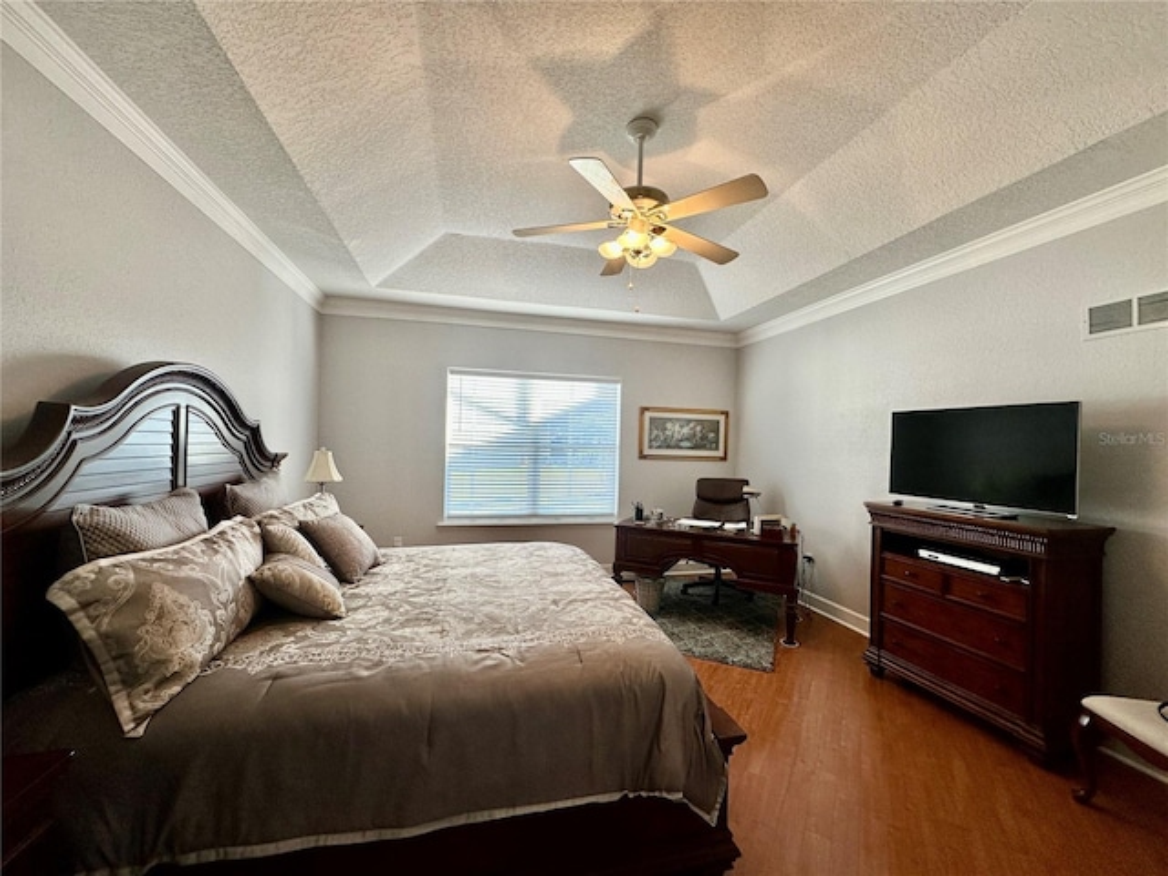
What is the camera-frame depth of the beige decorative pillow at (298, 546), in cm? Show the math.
Opposite edges: (264, 546), (326, 563)
True span across the line of sight ~ 27.1 cm
Apparent span = sqrt((326 - 264)**2 + (563 - 546)**2) = 64 px
Focal length ~ 490 px
Distance from the camera = focal length * true span / apparent span = 490 * 27.1 / 64 = 207.5 cm
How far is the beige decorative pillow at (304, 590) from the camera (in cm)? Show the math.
Opposite edges: (252, 572), (346, 613)
True span across the line of sight ~ 36.9 cm
Apparent span = sqrt((346 - 252)**2 + (613 - 572)**2) = 103 px
Distance from the camera = focal length * true span / apparent span = 490 * 36.9 / 103 = 175.5 cm
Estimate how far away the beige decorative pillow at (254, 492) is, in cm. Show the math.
Opposite edges: (224, 504), (283, 488)
True span across the line of sight ~ 30.9 cm
Apparent span = sqrt((283 - 224)**2 + (504 - 488)**2) = 61 px
Distance from the camera = focal length * true span / apparent span = 490 * 30.9 / 61 = 248.2 cm
